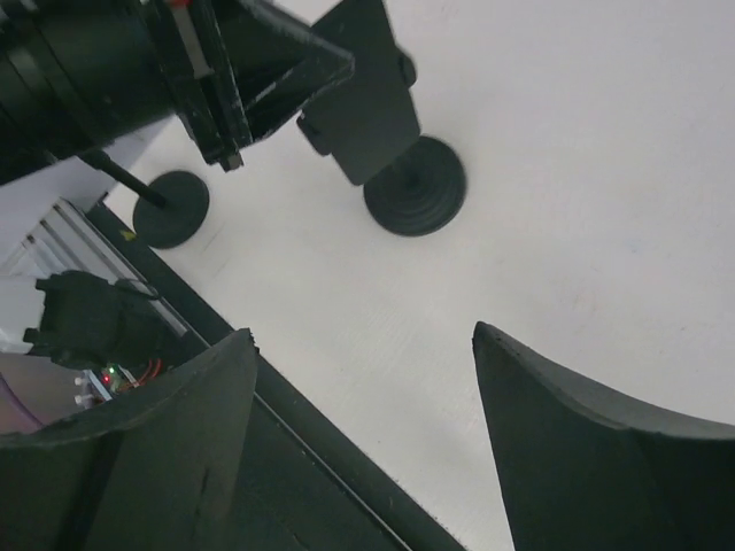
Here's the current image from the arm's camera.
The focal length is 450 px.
Input: How far from the camera would you say the spot at (137, 47) is?
Output: 173 mm.
Input: How far does the camera sit from the spot at (66, 105)?
Output: 171 mm.
Input: What is the depth value of the spot at (450, 62)?
Output: 535 mm.
Input: Say whether the spot at (410, 158) is located less than 330 mm from the camera that shot this. Return a boolean.
Output: False
Input: How much further from the camera does the spot at (459, 297) appear to be than the spot at (213, 493)?
Output: 335 mm.
Input: Judging from the image, how far is the spot at (66, 105) from the spot at (213, 493)?
Output: 157 mm.
Input: Looking at this photo, what's the depth of the spot at (366, 366)?
Output: 449 mm.
